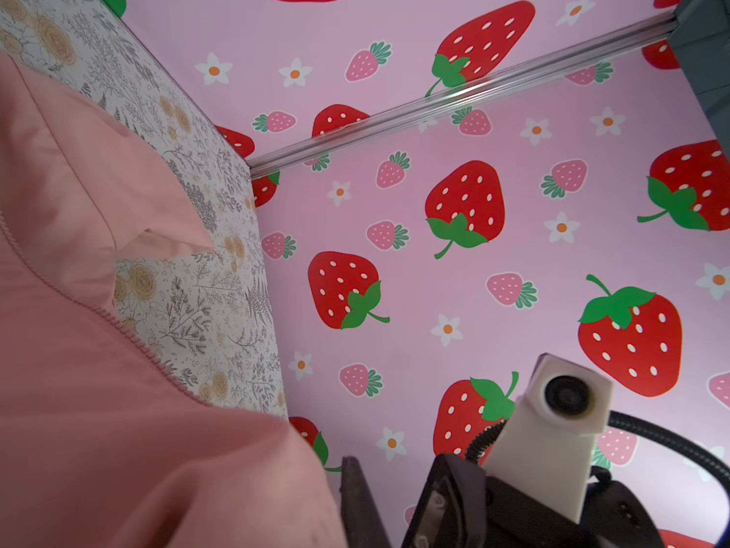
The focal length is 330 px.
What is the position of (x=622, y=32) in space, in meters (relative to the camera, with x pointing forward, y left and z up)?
(0.772, -0.525, 0.466)

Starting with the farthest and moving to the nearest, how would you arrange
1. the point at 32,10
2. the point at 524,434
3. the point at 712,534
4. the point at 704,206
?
the point at 704,206 > the point at 712,534 > the point at 32,10 > the point at 524,434

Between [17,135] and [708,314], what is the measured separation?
990 millimetres

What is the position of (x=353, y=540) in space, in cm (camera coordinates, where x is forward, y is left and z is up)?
(6.4, 0.3, -5.0)

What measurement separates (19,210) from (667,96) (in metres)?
1.050

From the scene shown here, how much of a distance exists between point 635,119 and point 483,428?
2.193 feet

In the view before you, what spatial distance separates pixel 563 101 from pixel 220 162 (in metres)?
0.744

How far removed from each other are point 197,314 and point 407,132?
62.7 centimetres

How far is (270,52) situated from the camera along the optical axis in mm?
568

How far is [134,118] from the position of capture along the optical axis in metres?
0.396

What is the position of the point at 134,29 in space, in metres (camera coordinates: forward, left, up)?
(0.460, 0.342, 0.338)

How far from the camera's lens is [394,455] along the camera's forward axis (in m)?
0.691

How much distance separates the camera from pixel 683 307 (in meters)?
0.681

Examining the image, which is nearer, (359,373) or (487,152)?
(359,373)

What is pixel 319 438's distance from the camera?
0.715 metres

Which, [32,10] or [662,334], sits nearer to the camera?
[32,10]

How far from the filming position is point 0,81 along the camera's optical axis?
0.650 feet

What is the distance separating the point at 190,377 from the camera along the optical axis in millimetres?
388

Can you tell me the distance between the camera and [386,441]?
2.289ft

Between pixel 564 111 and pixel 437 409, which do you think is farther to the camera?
pixel 564 111

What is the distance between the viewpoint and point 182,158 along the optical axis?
1.598 ft

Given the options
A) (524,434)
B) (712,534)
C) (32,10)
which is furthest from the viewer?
(712,534)

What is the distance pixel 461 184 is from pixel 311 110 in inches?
14.55
